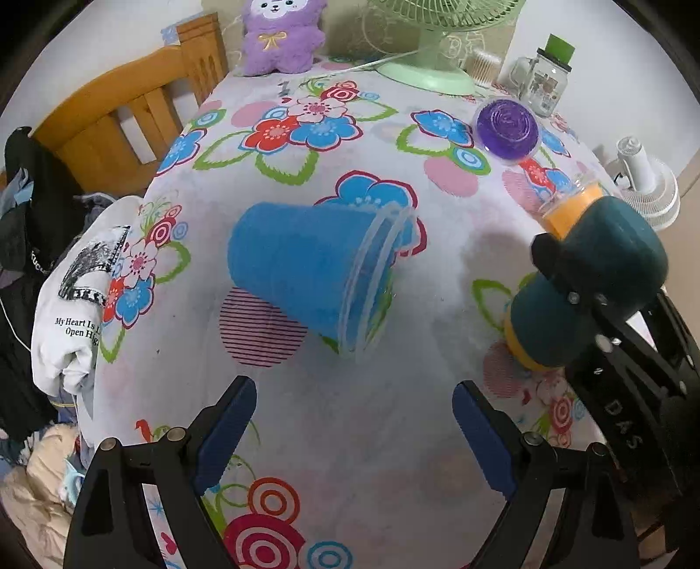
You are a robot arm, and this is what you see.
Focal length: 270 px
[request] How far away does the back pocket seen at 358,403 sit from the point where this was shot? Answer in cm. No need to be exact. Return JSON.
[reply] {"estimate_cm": null}
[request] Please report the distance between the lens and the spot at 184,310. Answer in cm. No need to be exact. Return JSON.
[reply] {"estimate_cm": 15}
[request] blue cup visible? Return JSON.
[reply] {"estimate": true}
